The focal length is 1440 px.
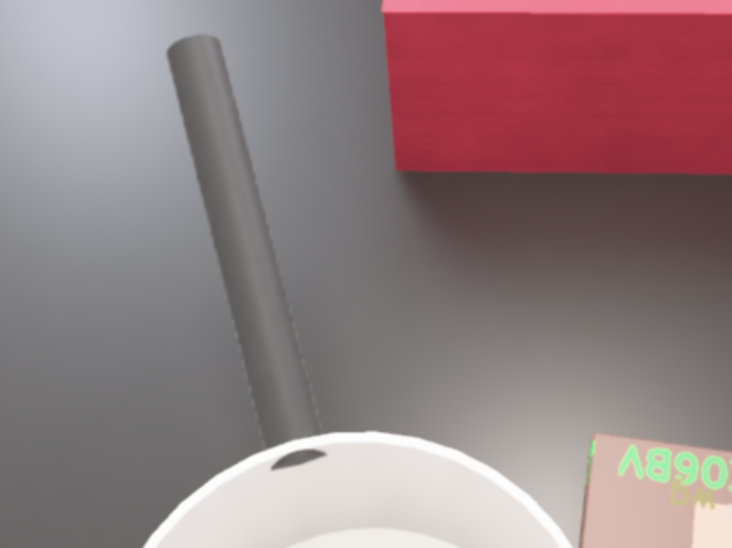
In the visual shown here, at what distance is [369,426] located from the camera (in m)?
0.617

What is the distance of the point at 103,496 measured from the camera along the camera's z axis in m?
0.609

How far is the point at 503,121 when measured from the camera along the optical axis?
636mm

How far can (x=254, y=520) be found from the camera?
55.0cm

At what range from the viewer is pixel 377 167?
67.8 cm

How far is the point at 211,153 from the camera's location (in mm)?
548
